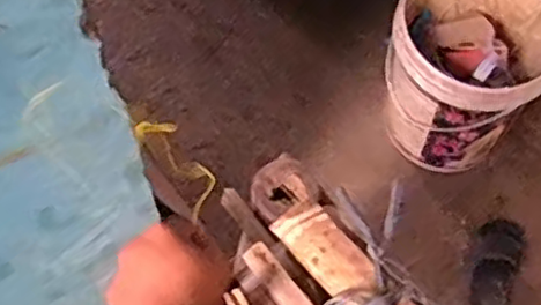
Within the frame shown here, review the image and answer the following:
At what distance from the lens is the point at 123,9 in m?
1.80

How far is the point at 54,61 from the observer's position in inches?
23.84

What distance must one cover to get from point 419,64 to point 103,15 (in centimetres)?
82.4

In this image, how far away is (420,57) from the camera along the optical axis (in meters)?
1.33

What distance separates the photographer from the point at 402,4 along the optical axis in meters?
1.46

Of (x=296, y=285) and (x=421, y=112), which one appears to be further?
(x=421, y=112)

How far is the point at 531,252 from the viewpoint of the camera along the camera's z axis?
60.15 inches

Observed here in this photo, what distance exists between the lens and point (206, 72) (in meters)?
1.72

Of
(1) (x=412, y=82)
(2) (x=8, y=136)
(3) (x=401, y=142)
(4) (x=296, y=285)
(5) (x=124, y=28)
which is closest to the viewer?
(4) (x=296, y=285)

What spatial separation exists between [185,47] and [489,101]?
731mm

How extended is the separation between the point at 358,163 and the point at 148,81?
0.52 meters

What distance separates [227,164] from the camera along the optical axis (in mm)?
1610

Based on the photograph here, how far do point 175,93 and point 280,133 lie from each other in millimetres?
293

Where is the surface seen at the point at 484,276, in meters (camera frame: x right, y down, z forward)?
(0.432, 0.250, 1.504)

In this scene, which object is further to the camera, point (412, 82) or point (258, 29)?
point (258, 29)

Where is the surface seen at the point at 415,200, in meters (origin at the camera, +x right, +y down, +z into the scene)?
(0.307, 0.101, 1.585)

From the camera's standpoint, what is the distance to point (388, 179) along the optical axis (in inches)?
62.78

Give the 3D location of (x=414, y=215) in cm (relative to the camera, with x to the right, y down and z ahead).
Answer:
(29.4, 12.9, 153.2)

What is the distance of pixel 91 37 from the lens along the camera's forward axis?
0.62m

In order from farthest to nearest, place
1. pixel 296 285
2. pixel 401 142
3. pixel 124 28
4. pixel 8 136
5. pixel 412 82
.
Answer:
1. pixel 124 28
2. pixel 401 142
3. pixel 412 82
4. pixel 8 136
5. pixel 296 285

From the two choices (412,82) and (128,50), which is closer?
(412,82)

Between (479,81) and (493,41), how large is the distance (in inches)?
4.15

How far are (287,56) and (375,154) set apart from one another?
0.29 meters
